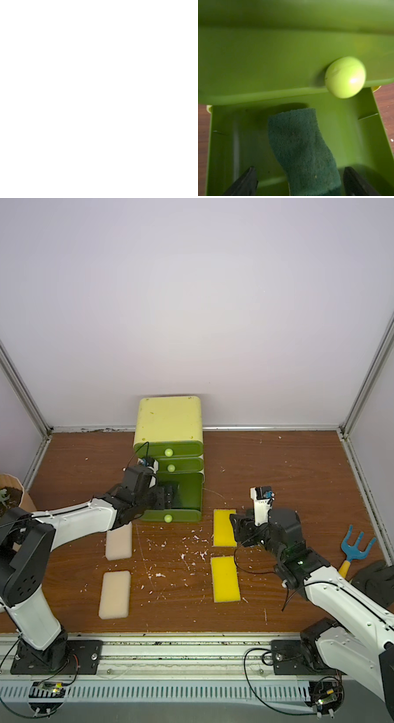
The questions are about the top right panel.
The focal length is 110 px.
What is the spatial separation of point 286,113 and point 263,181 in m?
0.082

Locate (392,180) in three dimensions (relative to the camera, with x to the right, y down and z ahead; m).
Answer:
(0.118, 0.094, 0.125)

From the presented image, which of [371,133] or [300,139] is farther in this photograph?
[371,133]

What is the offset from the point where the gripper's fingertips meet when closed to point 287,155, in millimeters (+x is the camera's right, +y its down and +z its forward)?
(-12, 5, 28)

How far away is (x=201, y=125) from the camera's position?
0.145 metres

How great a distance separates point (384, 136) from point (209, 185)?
0.635ft

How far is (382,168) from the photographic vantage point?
0.451 feet

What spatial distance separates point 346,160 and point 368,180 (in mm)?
38

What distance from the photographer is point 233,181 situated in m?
0.123

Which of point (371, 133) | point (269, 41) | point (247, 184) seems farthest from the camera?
point (371, 133)

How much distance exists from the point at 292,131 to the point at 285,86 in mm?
61

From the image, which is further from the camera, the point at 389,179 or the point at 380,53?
the point at 389,179

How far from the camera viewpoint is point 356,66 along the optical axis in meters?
0.061

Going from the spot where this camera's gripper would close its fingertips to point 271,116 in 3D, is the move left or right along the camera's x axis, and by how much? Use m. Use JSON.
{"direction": "left", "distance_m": 0.032}

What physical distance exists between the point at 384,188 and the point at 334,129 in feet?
0.299

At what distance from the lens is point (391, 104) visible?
0.739 feet

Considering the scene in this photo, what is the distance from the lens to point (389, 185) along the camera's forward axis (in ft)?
0.417

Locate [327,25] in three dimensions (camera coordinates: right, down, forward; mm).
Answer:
(13, -28, 47)

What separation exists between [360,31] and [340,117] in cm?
14.7

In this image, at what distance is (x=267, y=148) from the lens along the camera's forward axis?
0.142m

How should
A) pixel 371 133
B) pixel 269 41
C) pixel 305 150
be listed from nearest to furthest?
pixel 269 41, pixel 305 150, pixel 371 133

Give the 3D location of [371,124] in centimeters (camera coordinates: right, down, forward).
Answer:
(10.8, 3.6, 15.3)

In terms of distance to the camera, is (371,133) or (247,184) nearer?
(247,184)

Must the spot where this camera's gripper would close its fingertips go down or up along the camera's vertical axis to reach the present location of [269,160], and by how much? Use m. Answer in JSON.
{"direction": "down", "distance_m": 0.020}

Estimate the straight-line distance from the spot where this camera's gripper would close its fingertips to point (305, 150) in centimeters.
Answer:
2.8

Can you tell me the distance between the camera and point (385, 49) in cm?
6.5

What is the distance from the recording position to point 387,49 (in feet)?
0.215
